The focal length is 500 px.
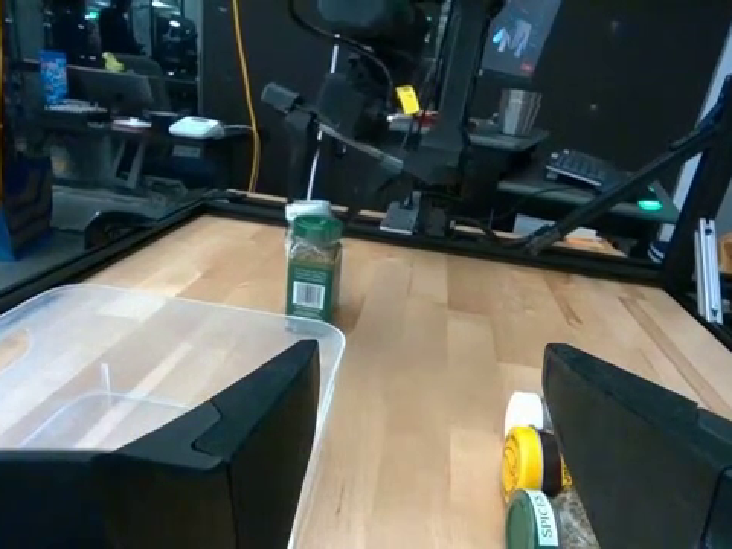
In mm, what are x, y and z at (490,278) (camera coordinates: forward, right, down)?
(676, 171, 5)

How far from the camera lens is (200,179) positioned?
271.9cm

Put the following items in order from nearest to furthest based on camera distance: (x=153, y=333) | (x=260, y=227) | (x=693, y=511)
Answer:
(x=693, y=511) → (x=153, y=333) → (x=260, y=227)

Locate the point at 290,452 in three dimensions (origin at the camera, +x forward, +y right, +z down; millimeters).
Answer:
(84, -13, 30)

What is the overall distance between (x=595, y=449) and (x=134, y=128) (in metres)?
2.439

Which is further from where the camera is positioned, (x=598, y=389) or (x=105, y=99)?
(x=105, y=99)

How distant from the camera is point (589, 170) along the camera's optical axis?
3.556 feet

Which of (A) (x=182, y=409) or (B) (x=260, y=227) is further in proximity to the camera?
(B) (x=260, y=227)

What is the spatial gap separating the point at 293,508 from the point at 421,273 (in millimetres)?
583

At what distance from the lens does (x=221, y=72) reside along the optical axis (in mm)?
2591

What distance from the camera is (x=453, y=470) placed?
1.078 ft

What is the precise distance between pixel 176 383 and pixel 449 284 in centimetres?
37.0

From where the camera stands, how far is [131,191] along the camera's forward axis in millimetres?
3266

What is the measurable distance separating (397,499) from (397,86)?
12.93 inches

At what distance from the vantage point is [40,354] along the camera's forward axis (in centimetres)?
39.1

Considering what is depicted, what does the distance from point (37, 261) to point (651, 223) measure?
281.5 cm

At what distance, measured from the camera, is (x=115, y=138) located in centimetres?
235.1

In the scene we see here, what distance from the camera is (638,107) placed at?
259.4 cm

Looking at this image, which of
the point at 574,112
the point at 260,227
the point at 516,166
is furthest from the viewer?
the point at 574,112

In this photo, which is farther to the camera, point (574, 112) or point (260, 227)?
point (574, 112)

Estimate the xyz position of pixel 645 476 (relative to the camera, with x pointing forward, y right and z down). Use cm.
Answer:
(6.9, 4.0, 2.9)

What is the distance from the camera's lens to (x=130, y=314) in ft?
1.532

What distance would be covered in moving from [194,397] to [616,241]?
883mm
